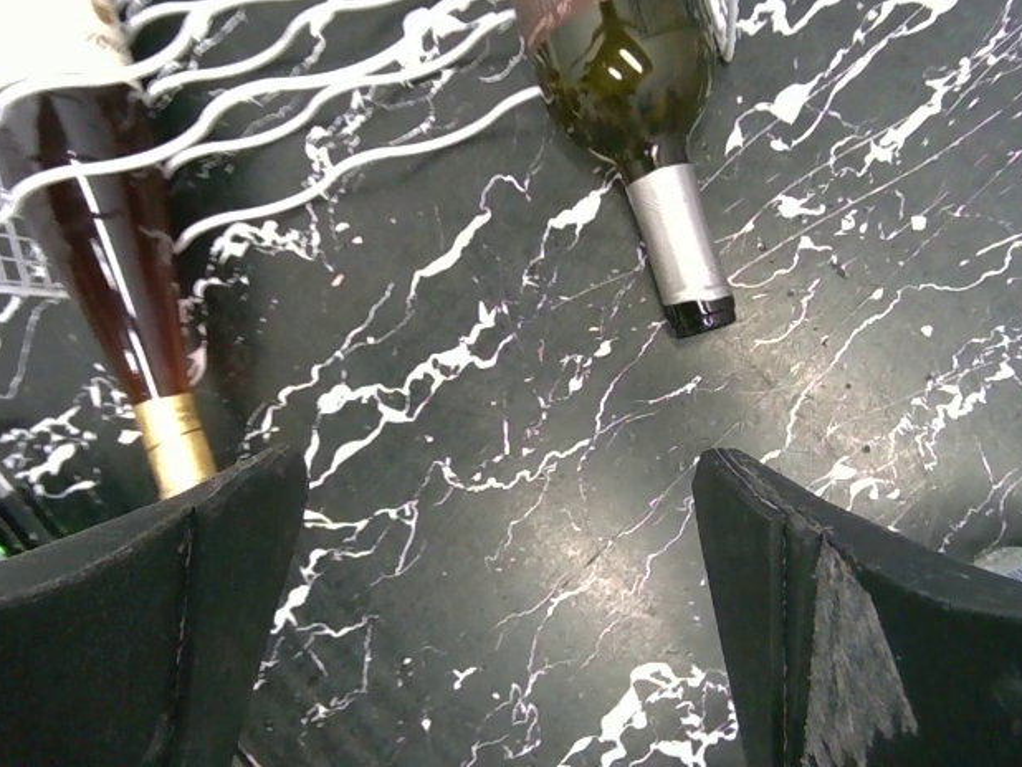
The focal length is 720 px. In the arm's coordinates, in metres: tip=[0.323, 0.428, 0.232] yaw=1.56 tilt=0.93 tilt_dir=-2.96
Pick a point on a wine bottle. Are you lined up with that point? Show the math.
Wine bottle: pixel (612, 30)
Going straight down, the gripper lands at: (622, 427)
Gap right in the picture ≈ 0.008 m
Gap up in the picture ≈ 0.158 m
Picture right, in the arm's axes = (cos(yaw), sin(yaw)) = (cos(1.56), sin(1.56)) = (0.011, 1.000)
Picture up, in the arm's axes = (-sin(yaw), cos(yaw)) = (-1.000, 0.011)
Move = gap right × picture right + gap up × picture up = 0.008 × (0.011, 1.000) + 0.158 × (-1.000, 0.011) = (-0.158, 0.010) m
Target = tip + move = (0.323, 0.428) + (-0.158, 0.010) = (0.165, 0.438) m
Distance to move = √((-0.158)² + 0.010²) = 0.158 m
Lined up (within 0.02 m)? 0.158 ≥ 0.02, so no
